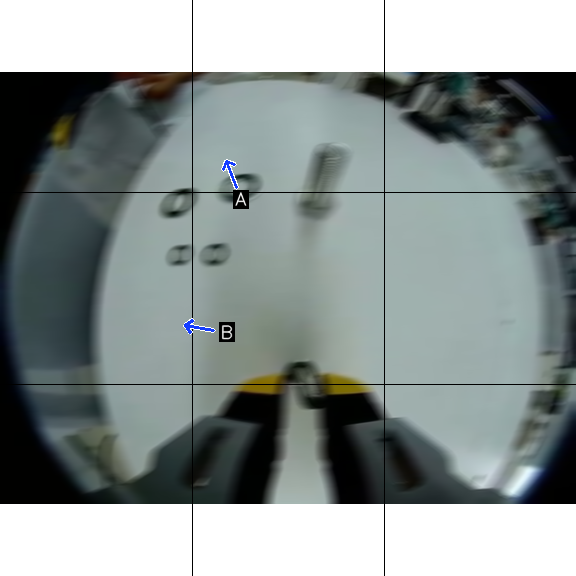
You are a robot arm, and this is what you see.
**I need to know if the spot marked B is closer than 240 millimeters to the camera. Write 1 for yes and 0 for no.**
1

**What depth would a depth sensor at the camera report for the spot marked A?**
~161 millimeters

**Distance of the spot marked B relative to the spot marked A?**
~170 millimeters

